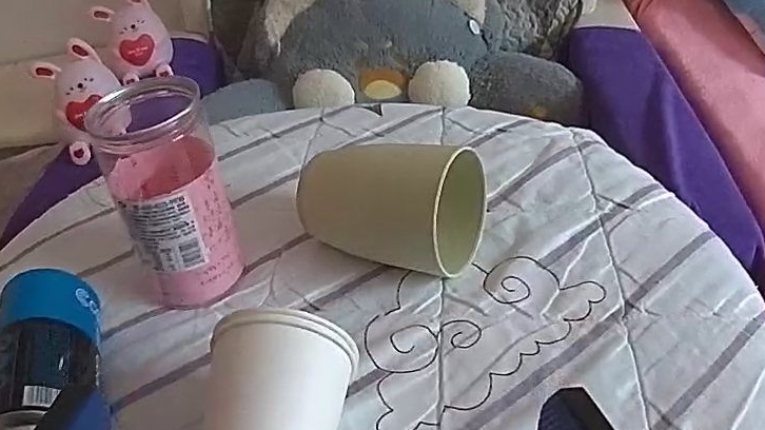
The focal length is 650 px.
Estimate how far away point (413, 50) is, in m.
0.98
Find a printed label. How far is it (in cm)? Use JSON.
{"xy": [165, 234], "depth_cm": 37.4}
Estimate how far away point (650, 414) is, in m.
0.30
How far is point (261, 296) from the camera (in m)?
0.41
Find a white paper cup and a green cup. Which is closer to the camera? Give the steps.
White paper cup: at (282, 368), depth ~ 28.9 cm
Green cup: at (406, 206), depth ~ 36.9 cm
Depths: 28.9 < 36.9
Closer: white paper cup
